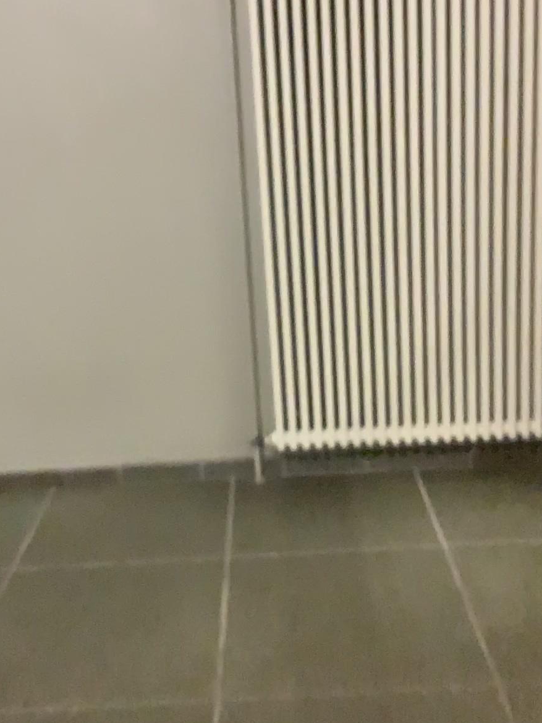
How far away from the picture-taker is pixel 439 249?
340 centimetres

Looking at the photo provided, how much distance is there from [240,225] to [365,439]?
0.89m

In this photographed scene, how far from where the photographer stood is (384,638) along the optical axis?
2.62 metres

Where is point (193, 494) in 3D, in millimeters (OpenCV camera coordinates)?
(-278, 480, 3603)

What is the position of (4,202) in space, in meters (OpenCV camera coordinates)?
(-0.93, -0.56, 3.46)

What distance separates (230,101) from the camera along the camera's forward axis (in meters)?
3.37

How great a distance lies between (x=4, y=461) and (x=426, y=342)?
162 cm

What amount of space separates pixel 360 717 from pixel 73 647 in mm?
813

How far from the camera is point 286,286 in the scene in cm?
345

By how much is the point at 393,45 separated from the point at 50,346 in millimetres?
1585

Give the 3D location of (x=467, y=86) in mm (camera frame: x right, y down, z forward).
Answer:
(638, -892, 3236)

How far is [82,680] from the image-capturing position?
2511 millimetres

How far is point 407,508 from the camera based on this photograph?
11.1 ft

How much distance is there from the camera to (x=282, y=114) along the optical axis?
329 centimetres

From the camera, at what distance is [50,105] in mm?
3362

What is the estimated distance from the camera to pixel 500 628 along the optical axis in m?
2.63

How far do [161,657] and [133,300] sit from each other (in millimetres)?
1391
